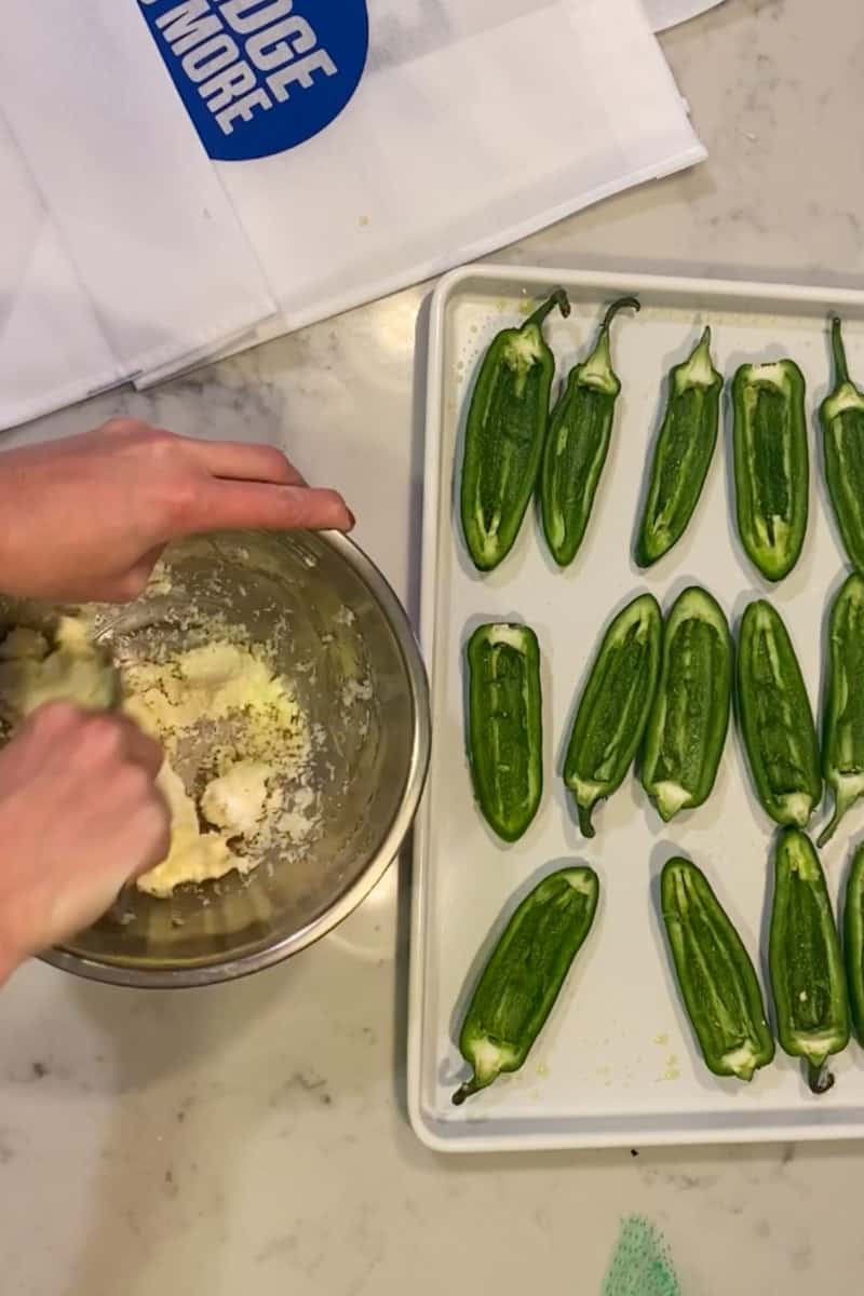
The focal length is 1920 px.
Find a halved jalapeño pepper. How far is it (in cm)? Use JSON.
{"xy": [505, 436], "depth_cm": 72.3}
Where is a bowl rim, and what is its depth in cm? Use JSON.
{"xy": [376, 862], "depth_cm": 62.5}
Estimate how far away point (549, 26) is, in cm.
73.6
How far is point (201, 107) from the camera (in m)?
0.720
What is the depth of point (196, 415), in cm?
72.6
